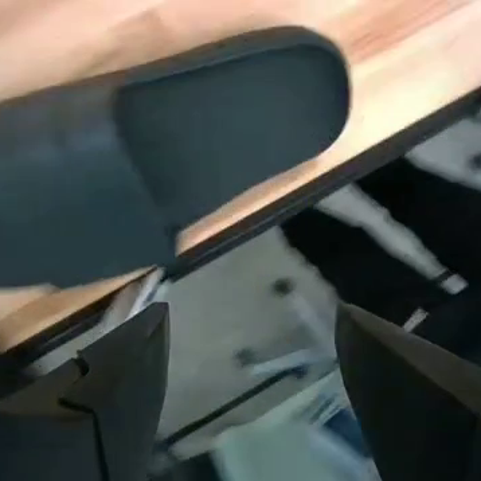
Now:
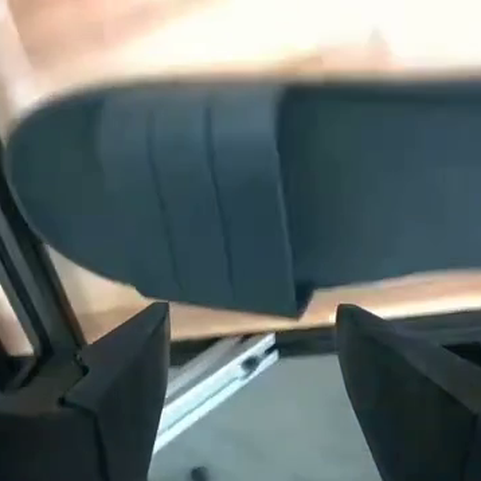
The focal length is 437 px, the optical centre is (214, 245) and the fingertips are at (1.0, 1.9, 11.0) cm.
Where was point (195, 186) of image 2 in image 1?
[67, 186]
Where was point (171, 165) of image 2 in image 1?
[45, 178]
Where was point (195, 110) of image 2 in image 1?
[47, 127]
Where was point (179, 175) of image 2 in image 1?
[54, 183]
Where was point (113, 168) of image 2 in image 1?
out of view
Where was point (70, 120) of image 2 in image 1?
out of view
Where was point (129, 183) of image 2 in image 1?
[7, 205]
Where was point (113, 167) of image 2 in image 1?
out of view
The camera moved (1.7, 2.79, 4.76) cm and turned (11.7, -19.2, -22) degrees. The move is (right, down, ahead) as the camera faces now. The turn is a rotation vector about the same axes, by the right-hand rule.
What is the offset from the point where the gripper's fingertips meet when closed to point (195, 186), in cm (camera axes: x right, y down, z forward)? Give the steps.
Same point in image 1: (67, 186)
Lens distortion: small
With the camera's turn undone = (67, 186) rotated by (-11.7, 19.2, 22) degrees = (231, 254)
Disparity in y = 254 - 186 = 68 px
Pixels from centre = 254 - 245 = 9 px
Depth = (focal length * move down - pixels from centre * move ahead) / disparity = (437 * 2.79 - 9 * 4.76) / 68 = (1219.23 - 42.84) / 68 = 1176.39 / 68 = 17.3 cm
Right of the camera = (x - centre x) * depth / focal length = (195 - 214) * 17.3 / 437 = -0.8 cm
Down from the camera = (y - centre y) * depth / focal length = (186 - 245) * 17.3 / 437 = -2.3 cm
Offset = (right, down, depth) - fingertips = (-0.8, -2.3, 17.3) - (1.0, 1.9, 11.0) = (-1.8, -4.2, 6.3) cm
Would the fingertips close on that exact spot? no
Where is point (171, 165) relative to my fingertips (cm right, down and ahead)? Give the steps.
Same point in image 1: (45, 178)
Lens distortion: small
With the camera's turn undone = (45, 178) rotated by (-11.7, 19.2, 22) degrees = (215, 241)
Disparity in y = 241 - 165 = 76 px
Pixels from centre = 241 - 245 = -4 px
Depth = (focal length * move down - pixels from centre * move ahead) / disparity = (437 * 2.79 - (-4) * 4.76) / 76 = (1219.23 - (-19.04)) / 76 = 1238.27 / 76 = 16.3 cm
Right of the camera = (x - centre x) * depth / focal length = (171 - 214) * 16.3 / 437 = -1.6 cm
Down from the camera = (y - centre y) * depth / focal length = (165 - 245) * 16.3 / 437 = -3.0 cm
Offset = (right, down, depth) - fingertips = (-1.6, -3.0, 16.3) - (1.0, 1.9, 11.0) = (-2.6, -4.9, 5.3) cm
Would the fingertips close on that exact spot? no
